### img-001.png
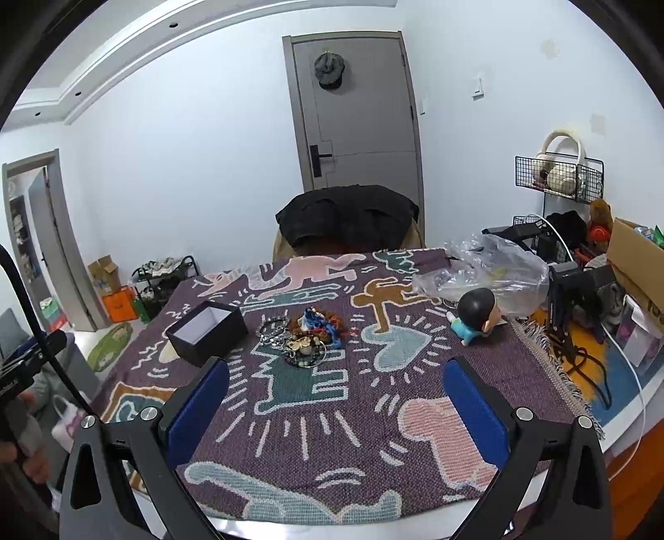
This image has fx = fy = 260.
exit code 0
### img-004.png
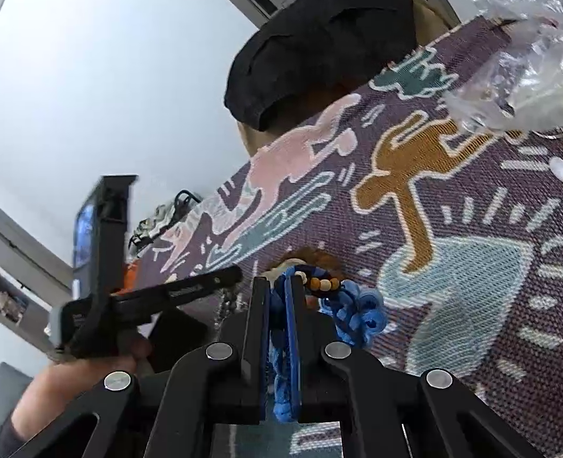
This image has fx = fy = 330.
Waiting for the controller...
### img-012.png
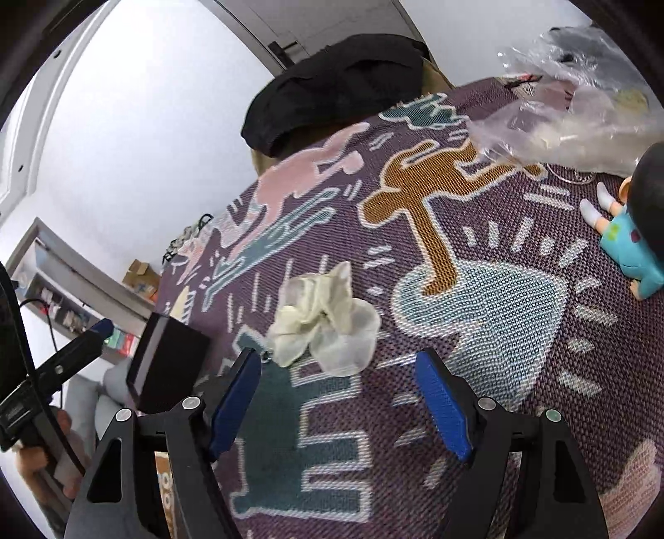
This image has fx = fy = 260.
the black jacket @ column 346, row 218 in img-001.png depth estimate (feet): 2.8
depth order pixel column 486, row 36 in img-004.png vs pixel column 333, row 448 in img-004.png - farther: pixel column 486, row 36 in img-004.png
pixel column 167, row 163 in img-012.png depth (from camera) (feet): 4.5
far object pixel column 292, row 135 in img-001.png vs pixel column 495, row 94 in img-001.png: pixel column 292, row 135 in img-001.png
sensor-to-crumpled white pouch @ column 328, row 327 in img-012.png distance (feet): 0.6
